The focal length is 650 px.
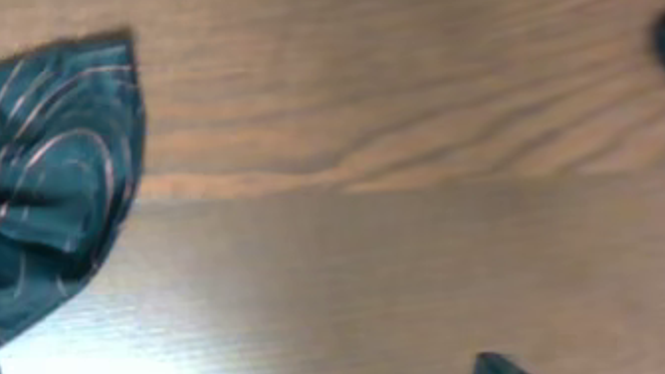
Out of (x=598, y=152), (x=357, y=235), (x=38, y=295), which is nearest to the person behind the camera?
(x=38, y=295)

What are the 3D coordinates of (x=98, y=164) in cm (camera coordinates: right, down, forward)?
(-14.1, -1.4, 37.4)

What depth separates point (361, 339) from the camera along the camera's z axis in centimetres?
41.2

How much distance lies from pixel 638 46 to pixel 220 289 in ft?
1.034

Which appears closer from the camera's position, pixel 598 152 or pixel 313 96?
pixel 313 96

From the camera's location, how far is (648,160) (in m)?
0.456

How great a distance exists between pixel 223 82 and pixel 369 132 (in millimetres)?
96

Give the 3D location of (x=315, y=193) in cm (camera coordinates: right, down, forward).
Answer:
(-1.2, 0.4, 40.7)

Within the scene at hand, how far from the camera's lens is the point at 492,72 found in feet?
1.422

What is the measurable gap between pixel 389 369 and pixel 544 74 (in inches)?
8.41

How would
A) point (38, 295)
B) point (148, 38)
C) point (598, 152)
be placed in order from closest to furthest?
1. point (38, 295)
2. point (148, 38)
3. point (598, 152)

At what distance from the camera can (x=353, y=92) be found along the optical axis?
0.413m

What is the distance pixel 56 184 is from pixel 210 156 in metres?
0.094

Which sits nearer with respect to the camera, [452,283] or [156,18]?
[156,18]

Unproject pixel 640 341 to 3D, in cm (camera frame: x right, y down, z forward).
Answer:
(19.5, 9.9, 45.3)

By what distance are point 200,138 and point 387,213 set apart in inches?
4.97

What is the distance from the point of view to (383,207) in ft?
1.365

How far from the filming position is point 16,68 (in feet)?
1.193

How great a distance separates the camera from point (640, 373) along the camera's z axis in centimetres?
45.3

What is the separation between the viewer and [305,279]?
405 millimetres

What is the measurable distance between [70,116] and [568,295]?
0.334 metres

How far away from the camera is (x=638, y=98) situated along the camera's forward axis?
1.493 feet

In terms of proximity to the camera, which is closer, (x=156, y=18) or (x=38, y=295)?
(x=38, y=295)
